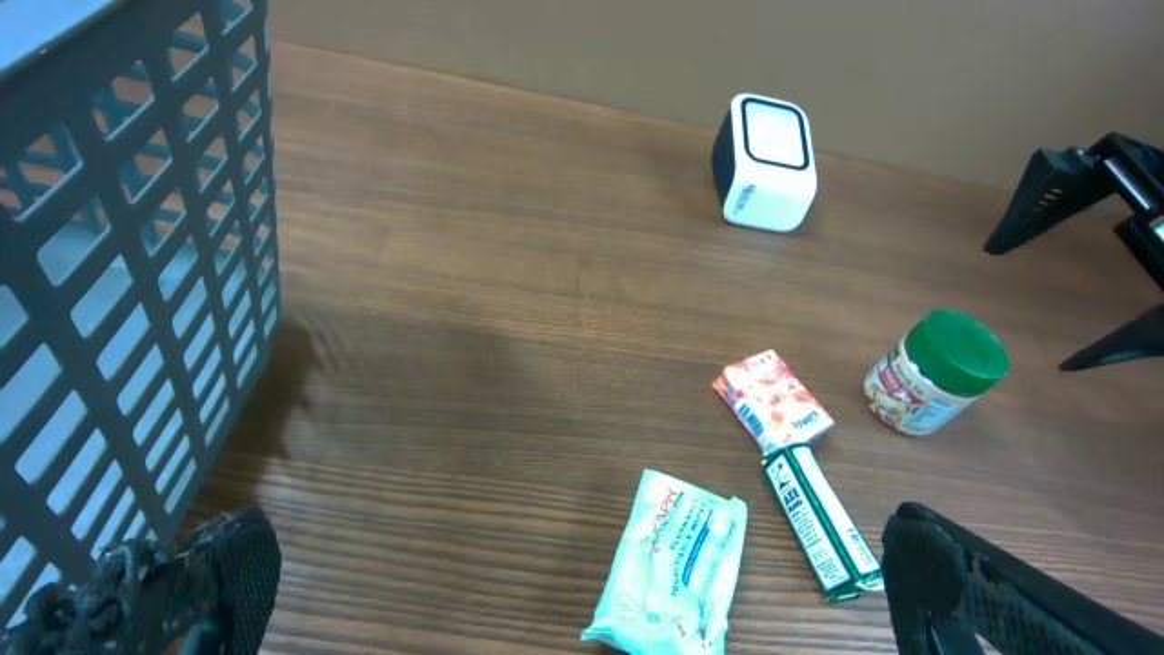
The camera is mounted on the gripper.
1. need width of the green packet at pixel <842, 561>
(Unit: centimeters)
around 3.4 cm
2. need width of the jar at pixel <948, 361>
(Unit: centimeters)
around 6.5 cm
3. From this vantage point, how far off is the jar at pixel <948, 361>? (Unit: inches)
around 16.3 in
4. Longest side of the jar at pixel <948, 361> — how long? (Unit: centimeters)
around 10.1 cm
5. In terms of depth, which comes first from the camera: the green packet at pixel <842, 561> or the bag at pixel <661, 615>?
the bag
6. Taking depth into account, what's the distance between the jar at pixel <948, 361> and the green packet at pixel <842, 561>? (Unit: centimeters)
around 16.5 cm
